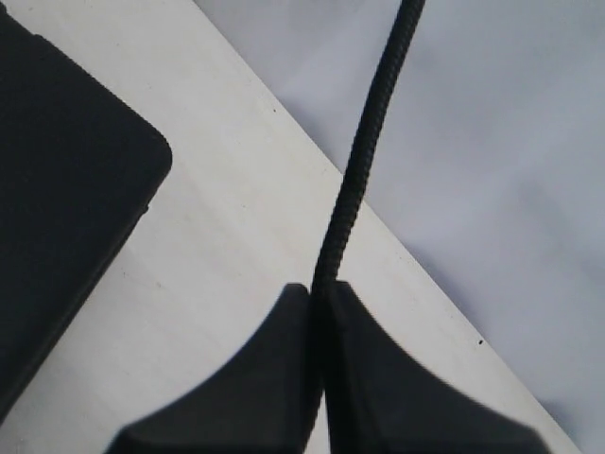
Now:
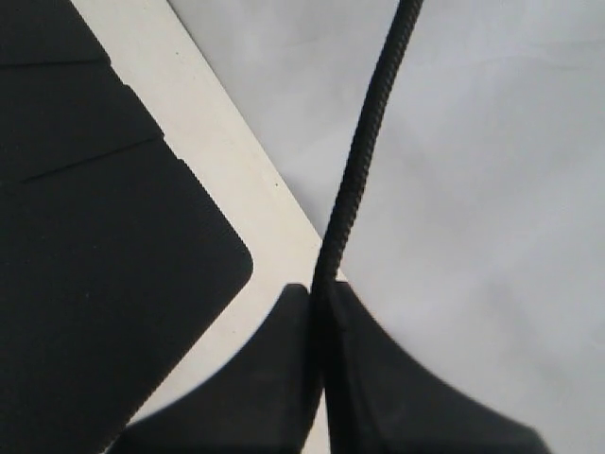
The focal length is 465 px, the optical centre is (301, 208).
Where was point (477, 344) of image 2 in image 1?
[511, 251]
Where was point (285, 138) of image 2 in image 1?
[276, 56]
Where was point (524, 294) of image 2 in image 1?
[558, 192]
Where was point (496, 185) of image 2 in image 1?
[520, 74]
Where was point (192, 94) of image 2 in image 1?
[162, 20]
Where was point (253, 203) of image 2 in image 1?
[249, 134]
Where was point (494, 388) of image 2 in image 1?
[532, 292]
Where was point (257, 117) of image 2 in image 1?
[243, 37]
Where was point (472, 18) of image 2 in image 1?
out of view
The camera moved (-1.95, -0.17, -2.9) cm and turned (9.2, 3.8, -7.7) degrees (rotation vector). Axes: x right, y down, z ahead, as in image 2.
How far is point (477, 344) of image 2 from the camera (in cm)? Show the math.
In image 1: (511, 251)
Lens distortion: small
Corrected for the turn = (511, 251) rotated by (-9.2, -3.8, 7.7) degrees = (468, 352)
Parallax in x = 468 - 477 = -9 px, too small to triangulate
Estimated depth ≈ 43.6 cm
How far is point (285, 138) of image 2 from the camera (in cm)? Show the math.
In image 1: (276, 56)
Lens distortion: small
Corrected for the turn = (276, 56) rotated by (-9.2, -3.8, 7.7) degrees = (262, 131)
Parallax in x = 262 - 285 = -23 px
Pixels from centre = 262 - 301 = -39 px
Depth = (focal length * move right - pixels from centre * move ahead) / parallax = (465 * (-1.95) - (-39) * (-2.9)) / (-23) = (-906.75 - 113.1) / (-23) = -1019.85 / (-23) = 44.3 cm
